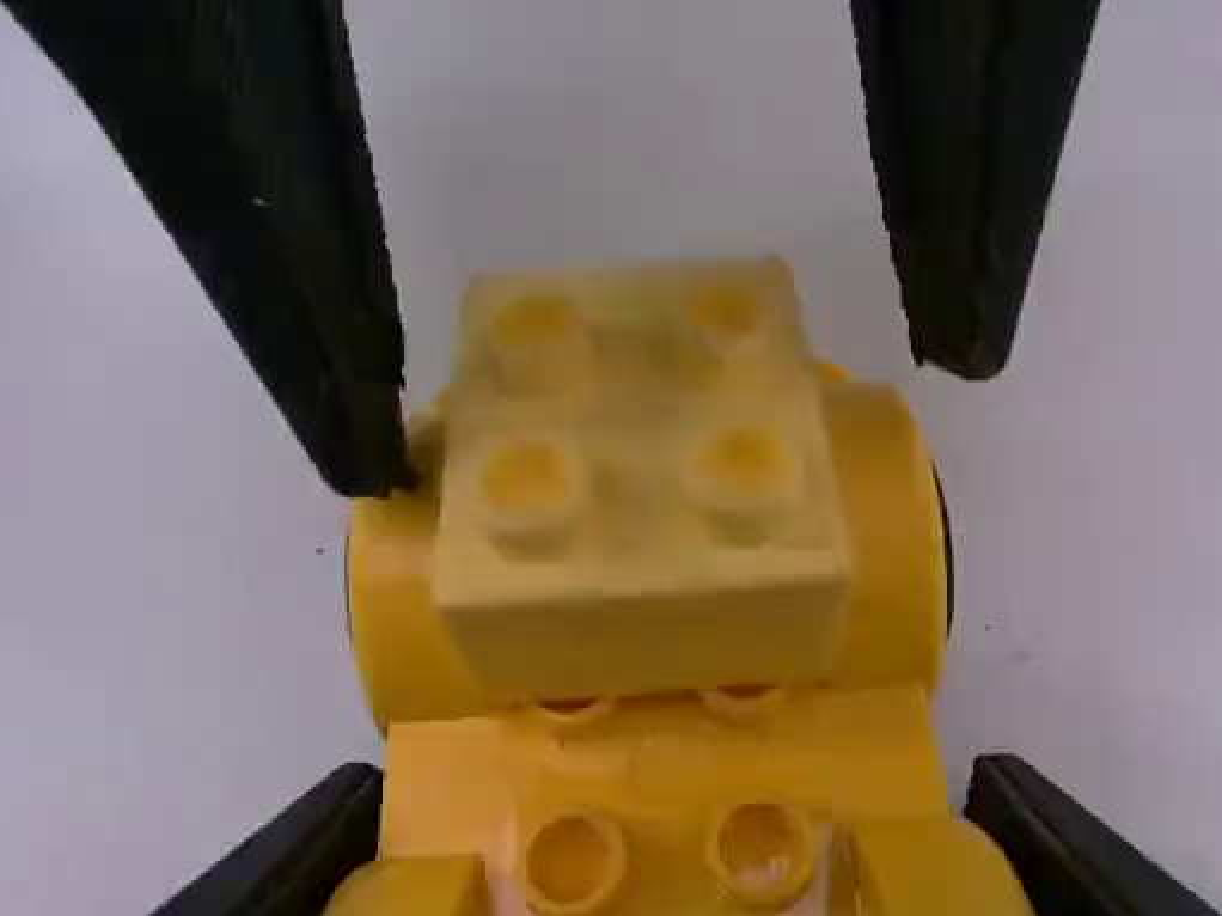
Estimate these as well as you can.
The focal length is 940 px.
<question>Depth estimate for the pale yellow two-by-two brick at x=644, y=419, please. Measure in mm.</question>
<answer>Approximately 81 mm.</answer>
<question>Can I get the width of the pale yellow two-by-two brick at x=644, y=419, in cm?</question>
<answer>Approximately 3.3 cm.</answer>
